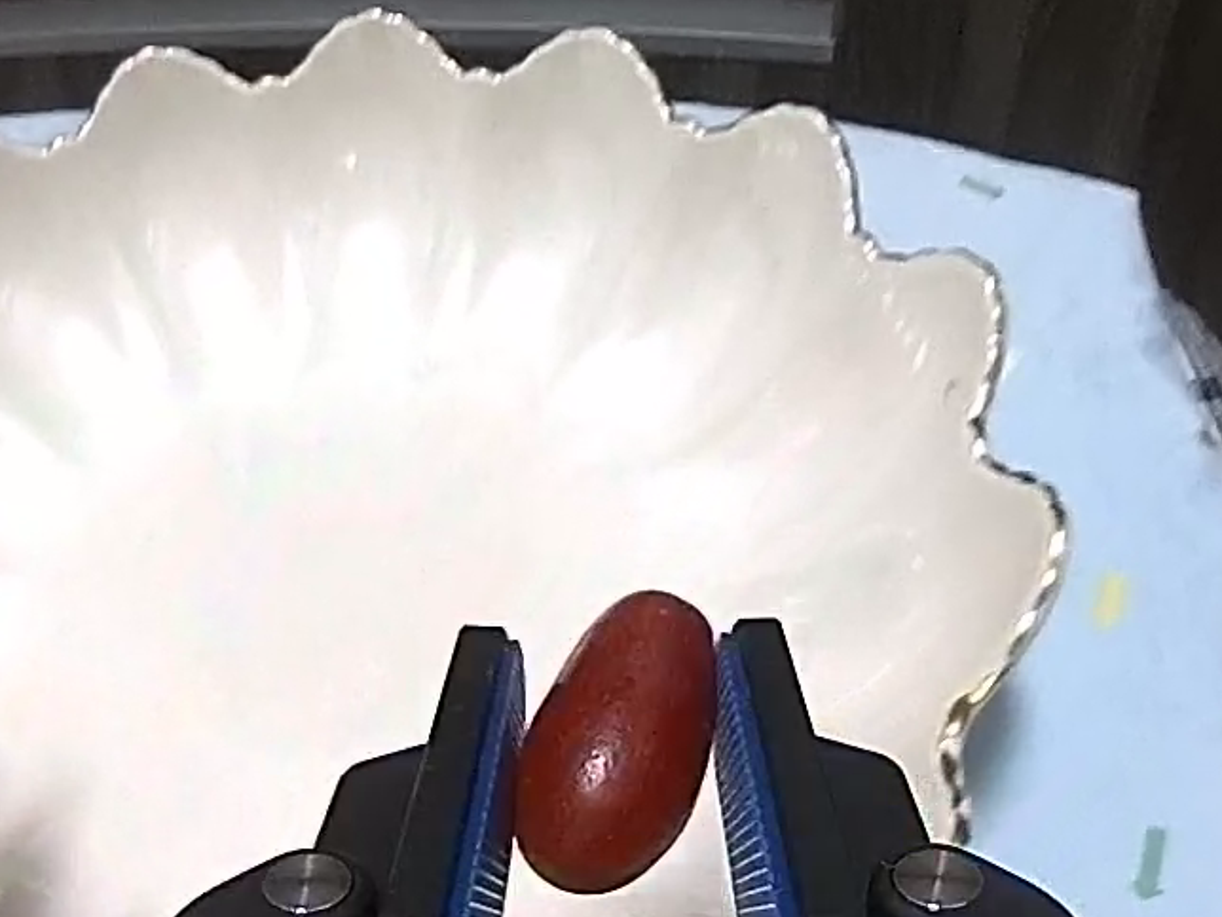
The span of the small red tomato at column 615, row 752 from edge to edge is 1.6 cm.
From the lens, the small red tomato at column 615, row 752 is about 9.9 cm away.
